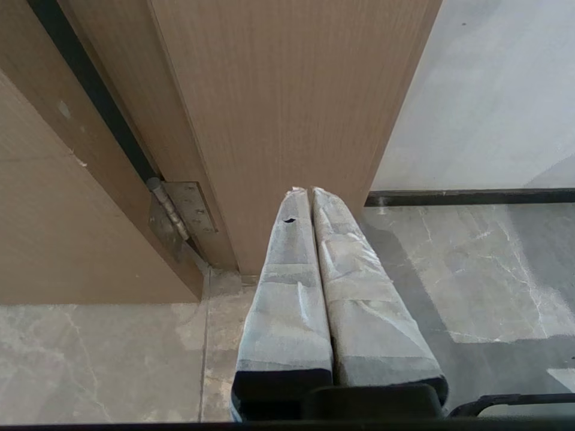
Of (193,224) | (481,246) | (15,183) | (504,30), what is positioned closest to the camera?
(15,183)

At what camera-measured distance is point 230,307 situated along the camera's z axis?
74.2cm

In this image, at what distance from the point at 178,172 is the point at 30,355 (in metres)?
0.52

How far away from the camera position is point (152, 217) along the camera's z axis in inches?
18.53

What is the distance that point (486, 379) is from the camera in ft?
2.28

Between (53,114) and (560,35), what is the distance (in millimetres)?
554

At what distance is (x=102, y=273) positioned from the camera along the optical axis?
1.827ft

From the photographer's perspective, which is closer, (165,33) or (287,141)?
(165,33)

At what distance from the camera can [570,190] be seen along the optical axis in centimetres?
84.1

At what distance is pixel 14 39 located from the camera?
9.15 inches

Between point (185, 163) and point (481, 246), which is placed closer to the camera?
point (185, 163)

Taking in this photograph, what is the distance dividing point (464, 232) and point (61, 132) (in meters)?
0.76

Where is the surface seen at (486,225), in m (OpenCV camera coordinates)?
(0.417, 0.022, 0.826)

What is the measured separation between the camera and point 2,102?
9.63 inches

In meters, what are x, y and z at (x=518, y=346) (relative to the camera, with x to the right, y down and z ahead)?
(0.423, 0.240, 0.720)

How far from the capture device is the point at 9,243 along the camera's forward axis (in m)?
0.45

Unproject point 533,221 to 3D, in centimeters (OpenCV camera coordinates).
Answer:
(51.8, 1.2, 83.3)

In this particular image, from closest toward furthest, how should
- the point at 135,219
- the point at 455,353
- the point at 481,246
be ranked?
the point at 135,219 → the point at 455,353 → the point at 481,246

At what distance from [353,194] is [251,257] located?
264mm

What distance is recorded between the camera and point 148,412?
0.66 metres

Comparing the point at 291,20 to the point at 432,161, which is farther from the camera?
the point at 432,161

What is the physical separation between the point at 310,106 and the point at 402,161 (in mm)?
424
